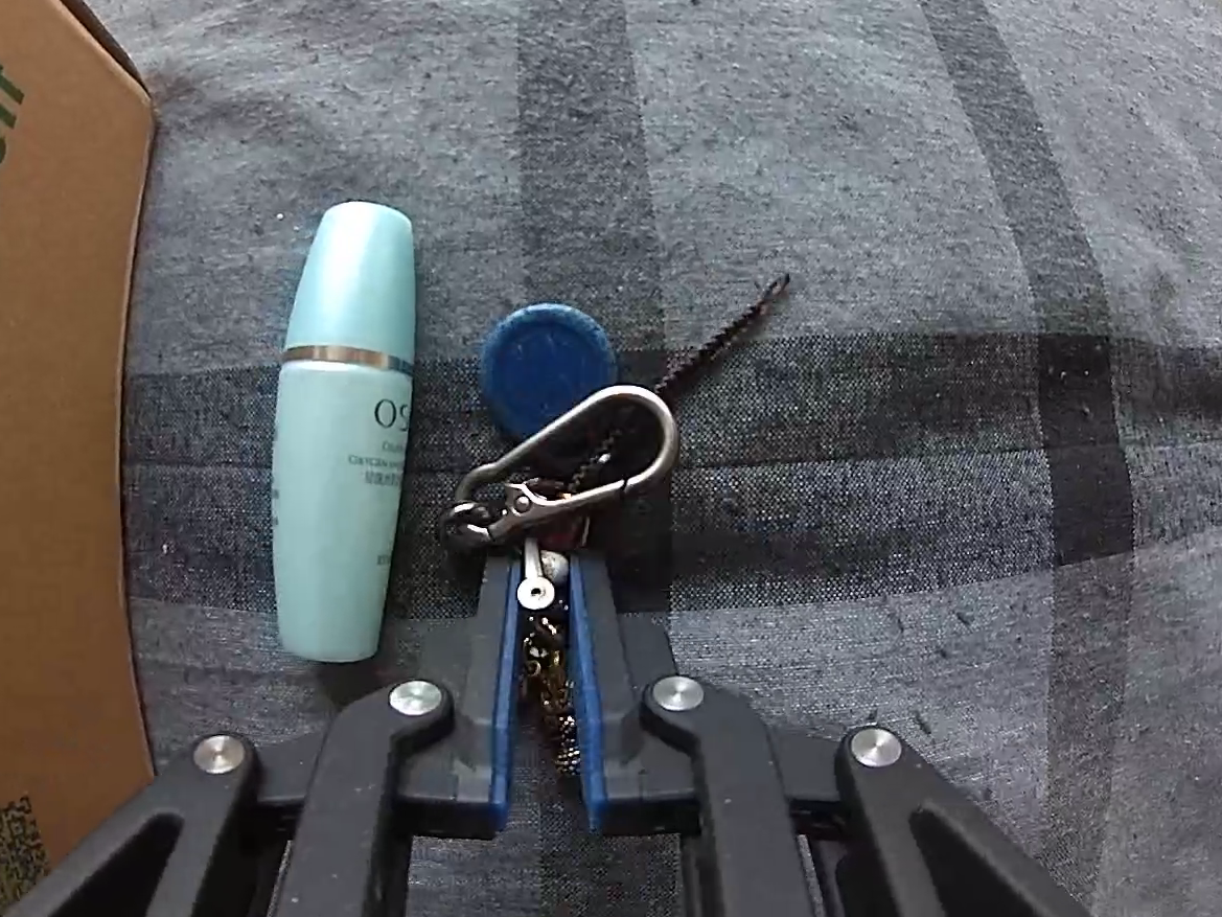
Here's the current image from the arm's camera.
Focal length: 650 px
Operator: Compared with the keychain at <567, 460>, is the pale teal bottle at <344, 434> on the right or the left in the picture?
Robot: left
Operator: Is the pale teal bottle at <344, 434> too wide to go between the gripper's fingers at their full opening of 0.05 metres? Reply YES or NO.
Robot: NO
